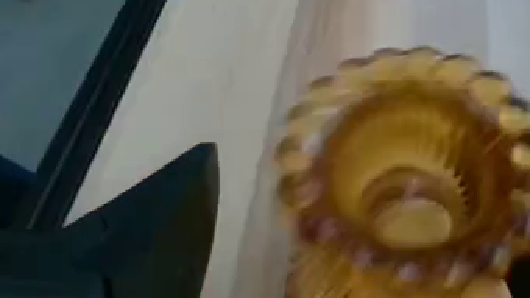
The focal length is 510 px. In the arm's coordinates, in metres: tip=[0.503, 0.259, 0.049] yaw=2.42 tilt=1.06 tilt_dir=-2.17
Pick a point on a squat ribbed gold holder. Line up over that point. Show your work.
Squat ribbed gold holder: pixel (416, 189)
Spot straight below the gripper: (358, 172)
Gap right in the image ≈ 0.012 m
Gap up in the image ≈ -0.014 m
Image right, in the arm's axes = (cos(yaw), sin(yaw)) = (cos(2.42), sin(2.42)) = (-0.751, 0.661)
Image up, in the arm's axes = (-sin(yaw), cos(yaw)) = (-0.661, -0.751)
Move = gap right × image right + gap up × image up = 0.012 × (-0.751, 0.661) + (-0.014) × (-0.661, -0.751) = (0.000, 0.018) m
Target = tip + move = (0.503, 0.259) + (0.000, 0.018) = (0.503, 0.277) m
Distance to move = √(0.000² + 0.018²) = 0.018 m
Lined up before moving (within 0.02 m)? 0.018 < 0.02, so yes
